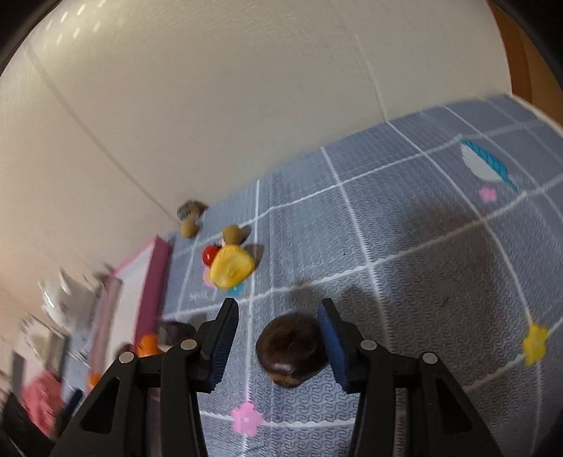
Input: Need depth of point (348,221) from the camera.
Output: 18.2 centimeters
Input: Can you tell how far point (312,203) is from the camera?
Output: 22.1 centimeters
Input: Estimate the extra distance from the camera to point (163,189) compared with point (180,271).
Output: 4.3 centimeters
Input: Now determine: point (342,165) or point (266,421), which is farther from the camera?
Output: point (342,165)
